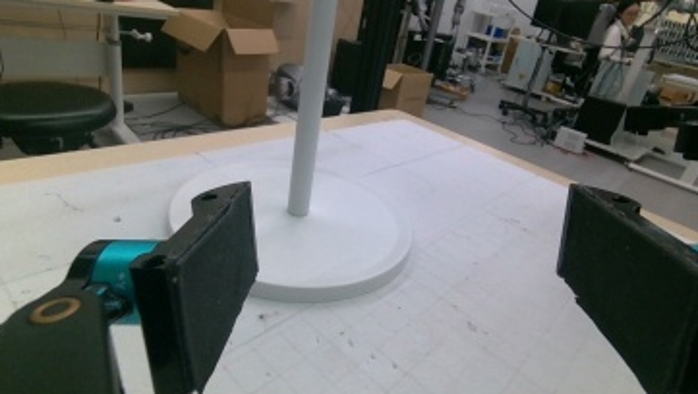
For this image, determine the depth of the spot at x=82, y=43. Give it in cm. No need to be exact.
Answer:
Approximately 171 cm.
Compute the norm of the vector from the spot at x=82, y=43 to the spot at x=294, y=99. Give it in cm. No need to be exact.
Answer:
Approximately 116 cm.
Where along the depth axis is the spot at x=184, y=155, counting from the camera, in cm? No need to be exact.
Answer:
Approximately 46 cm.
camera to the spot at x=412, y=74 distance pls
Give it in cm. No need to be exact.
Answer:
Approximately 273 cm.
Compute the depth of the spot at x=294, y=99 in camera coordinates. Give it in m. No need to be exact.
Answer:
Approximately 2.60 m.
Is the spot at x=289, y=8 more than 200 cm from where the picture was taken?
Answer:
Yes.
